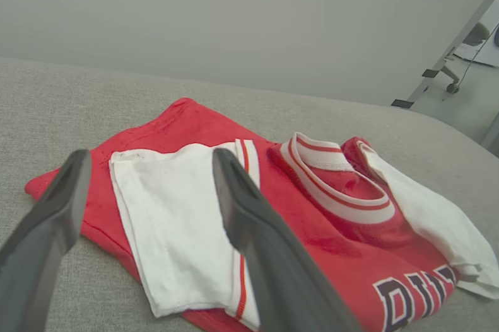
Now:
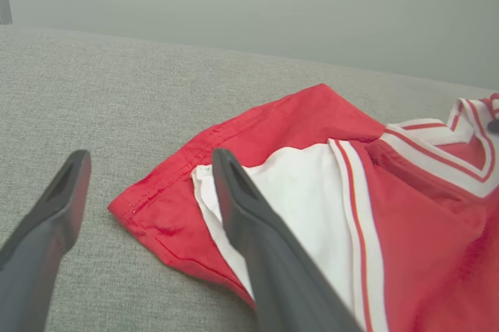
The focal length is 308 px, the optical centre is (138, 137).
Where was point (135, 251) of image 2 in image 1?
out of view
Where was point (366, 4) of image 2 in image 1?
[264, 29]
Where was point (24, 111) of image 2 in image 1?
out of view
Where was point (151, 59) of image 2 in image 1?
[50, 86]
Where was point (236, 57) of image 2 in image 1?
[139, 81]
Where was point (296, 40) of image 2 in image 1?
[206, 61]
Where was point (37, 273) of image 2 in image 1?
on the gripper
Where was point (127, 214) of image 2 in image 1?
out of view
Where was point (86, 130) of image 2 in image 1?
out of view
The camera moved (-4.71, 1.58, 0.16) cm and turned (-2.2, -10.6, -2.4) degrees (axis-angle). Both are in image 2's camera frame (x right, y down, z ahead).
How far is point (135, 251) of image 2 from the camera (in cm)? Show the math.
In image 1: out of view, so can't triangulate
Depth ≈ 18.2 cm
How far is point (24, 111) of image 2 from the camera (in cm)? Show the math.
In image 1: out of view, so can't triangulate
Depth ≈ 26.5 cm
